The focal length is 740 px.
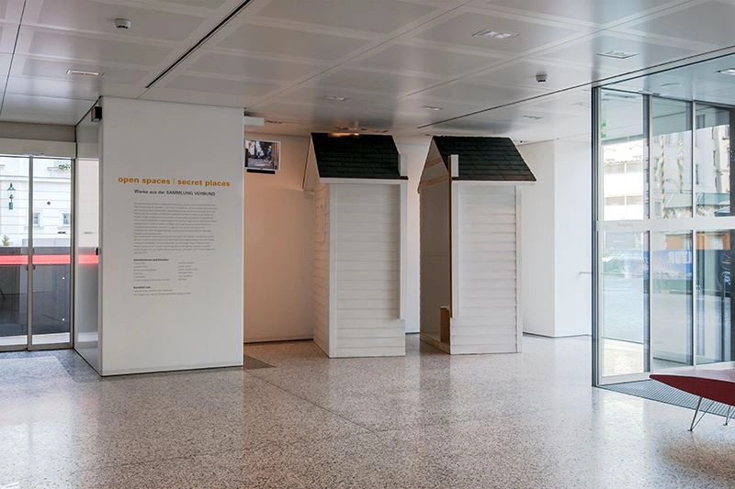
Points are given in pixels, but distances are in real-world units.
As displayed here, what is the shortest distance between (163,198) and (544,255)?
617 centimetres

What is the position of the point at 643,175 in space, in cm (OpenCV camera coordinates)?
(288, -72, 769)

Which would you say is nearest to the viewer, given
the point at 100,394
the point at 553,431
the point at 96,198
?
the point at 553,431

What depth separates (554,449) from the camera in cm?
516

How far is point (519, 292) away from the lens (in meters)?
9.80

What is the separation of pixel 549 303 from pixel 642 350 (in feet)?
12.4

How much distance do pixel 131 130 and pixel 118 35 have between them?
2489 mm

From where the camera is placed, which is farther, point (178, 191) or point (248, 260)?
point (248, 260)

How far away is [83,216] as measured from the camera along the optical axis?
9461mm

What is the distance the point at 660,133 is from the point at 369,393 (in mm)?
4036

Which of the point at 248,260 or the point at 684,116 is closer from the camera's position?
the point at 684,116

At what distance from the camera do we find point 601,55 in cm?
630

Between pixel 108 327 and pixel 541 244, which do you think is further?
pixel 541 244

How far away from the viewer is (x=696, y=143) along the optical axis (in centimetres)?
766

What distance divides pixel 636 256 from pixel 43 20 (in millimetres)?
5937

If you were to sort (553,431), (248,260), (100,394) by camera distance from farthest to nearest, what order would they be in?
(248,260), (100,394), (553,431)

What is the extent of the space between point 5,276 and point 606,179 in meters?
8.14

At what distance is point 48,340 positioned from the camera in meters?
10.4

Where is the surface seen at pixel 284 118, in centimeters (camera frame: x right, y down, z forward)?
(-107, -162, 947)

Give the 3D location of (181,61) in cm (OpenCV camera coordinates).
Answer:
(-164, -162, 650)

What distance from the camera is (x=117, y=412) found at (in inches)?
247

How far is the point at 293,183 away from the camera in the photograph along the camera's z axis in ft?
36.5

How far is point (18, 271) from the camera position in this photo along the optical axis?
1043cm
